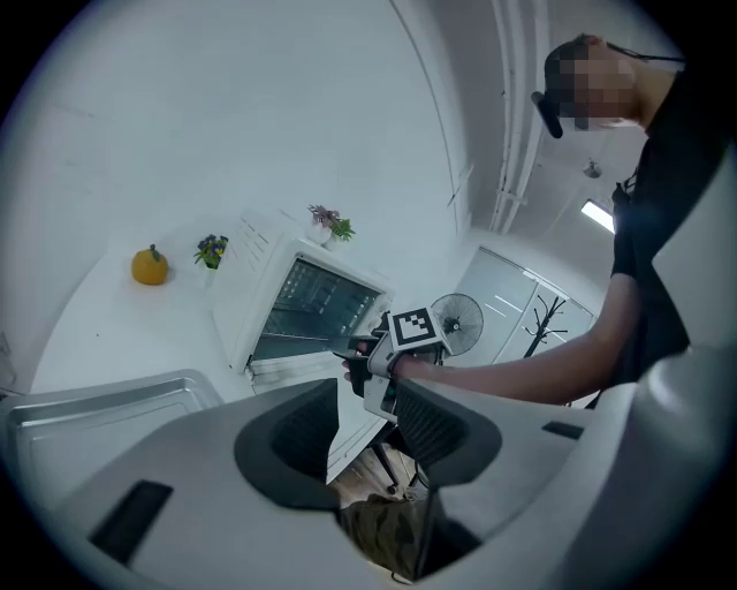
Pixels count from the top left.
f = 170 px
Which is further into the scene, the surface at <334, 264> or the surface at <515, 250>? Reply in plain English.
I'd go with the surface at <515, 250>.

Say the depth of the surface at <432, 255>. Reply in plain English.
Depth: 6.1 ft.

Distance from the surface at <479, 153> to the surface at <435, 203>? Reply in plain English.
Approximately 3.9 ft.

